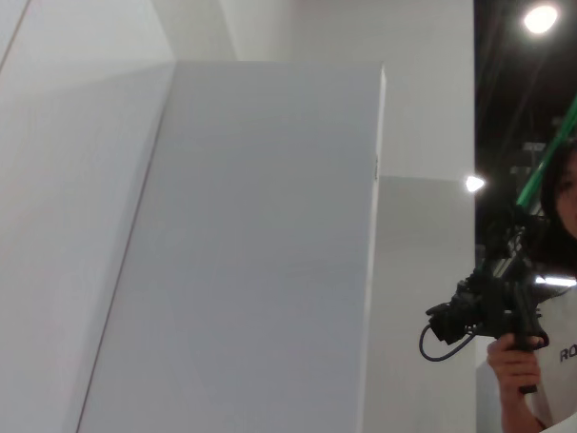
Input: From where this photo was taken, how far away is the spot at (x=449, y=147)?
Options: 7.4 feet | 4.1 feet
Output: 7.4 feet
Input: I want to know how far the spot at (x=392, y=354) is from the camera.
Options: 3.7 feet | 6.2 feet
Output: 6.2 feet
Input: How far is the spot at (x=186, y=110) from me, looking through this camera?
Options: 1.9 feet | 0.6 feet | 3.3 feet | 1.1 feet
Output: 3.3 feet
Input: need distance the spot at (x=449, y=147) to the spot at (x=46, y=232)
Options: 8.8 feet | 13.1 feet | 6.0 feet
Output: 6.0 feet
